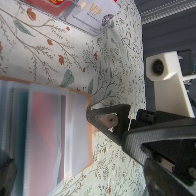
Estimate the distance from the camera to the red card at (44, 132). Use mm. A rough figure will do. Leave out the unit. 111
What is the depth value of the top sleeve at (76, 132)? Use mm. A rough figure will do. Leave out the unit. 167
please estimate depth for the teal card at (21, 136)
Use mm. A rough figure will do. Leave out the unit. 95
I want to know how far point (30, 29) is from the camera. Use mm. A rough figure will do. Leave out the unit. 122
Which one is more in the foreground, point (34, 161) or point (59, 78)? point (34, 161)
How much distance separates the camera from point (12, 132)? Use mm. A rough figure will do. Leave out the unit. 91
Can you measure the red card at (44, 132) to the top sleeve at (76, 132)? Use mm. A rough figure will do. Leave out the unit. 61
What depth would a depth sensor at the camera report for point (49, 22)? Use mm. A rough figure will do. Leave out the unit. 144
